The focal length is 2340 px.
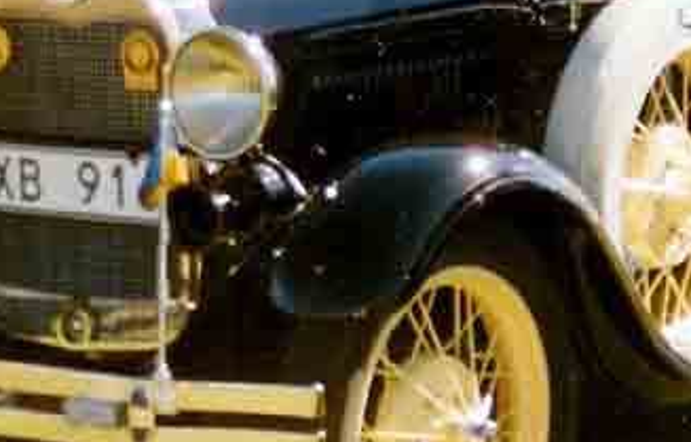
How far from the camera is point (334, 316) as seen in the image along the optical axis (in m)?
3.85

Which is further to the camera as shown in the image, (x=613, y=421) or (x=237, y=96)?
(x=613, y=421)

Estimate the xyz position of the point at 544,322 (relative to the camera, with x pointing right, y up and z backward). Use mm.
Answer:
(369, -188, -4359)

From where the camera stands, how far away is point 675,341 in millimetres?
4820

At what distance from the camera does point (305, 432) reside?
379 cm

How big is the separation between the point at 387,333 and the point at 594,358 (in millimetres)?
711

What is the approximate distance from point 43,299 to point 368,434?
70 centimetres

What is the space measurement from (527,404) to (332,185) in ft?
2.03

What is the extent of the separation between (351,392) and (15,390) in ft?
1.82

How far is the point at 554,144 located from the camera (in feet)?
15.0

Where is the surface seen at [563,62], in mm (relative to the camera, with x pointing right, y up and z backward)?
(453, 329, -4860)

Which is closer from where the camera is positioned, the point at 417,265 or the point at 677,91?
the point at 417,265

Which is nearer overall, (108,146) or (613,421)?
(108,146)

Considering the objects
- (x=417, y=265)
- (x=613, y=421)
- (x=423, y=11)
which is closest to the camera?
(x=417, y=265)

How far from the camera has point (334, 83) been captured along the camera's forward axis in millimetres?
4490

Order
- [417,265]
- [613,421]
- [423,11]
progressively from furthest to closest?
[613,421] > [423,11] > [417,265]

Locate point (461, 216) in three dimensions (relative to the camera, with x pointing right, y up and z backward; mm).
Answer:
(198, 7, -3997)

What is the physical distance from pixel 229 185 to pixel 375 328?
44 centimetres

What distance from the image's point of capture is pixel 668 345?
4.54 m

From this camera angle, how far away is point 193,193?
4142 millimetres

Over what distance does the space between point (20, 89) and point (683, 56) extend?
4.57 feet

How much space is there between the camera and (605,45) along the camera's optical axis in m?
4.56

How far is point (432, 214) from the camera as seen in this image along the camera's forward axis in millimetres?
3959
